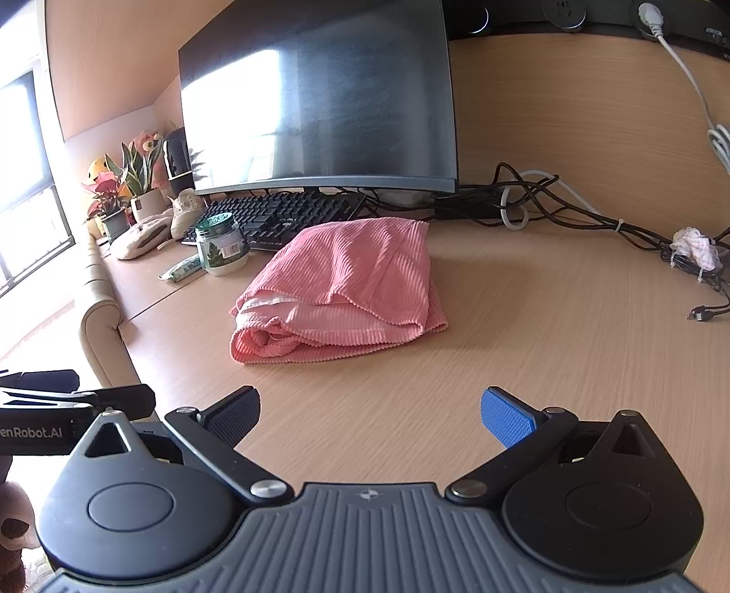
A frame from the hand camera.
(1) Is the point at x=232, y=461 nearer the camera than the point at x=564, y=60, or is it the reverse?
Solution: The point at x=232, y=461
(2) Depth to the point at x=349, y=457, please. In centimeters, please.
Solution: 20.6cm
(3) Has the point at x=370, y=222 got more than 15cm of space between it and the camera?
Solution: Yes
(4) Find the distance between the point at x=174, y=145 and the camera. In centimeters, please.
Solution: 85.8cm
